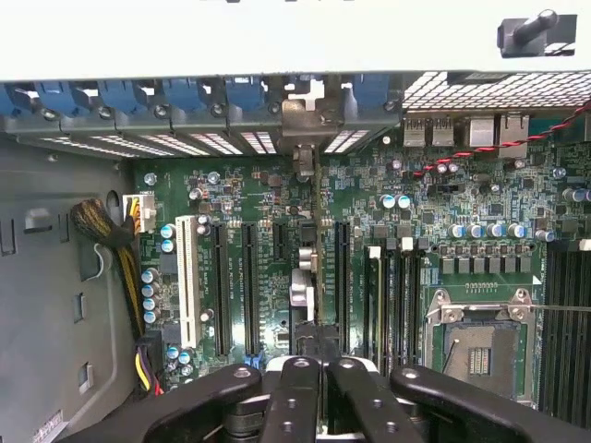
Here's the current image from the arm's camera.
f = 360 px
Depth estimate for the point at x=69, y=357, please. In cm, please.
I'd estimate 17.9 cm.
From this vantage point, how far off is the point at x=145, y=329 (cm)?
I'd estimate 24.9 cm.
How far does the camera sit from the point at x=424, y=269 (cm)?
Estimated at 24.6 cm.
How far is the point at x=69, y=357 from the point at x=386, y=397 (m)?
Close to 0.163 m.
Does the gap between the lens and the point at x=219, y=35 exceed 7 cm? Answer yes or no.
yes
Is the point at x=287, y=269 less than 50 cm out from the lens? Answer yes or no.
yes
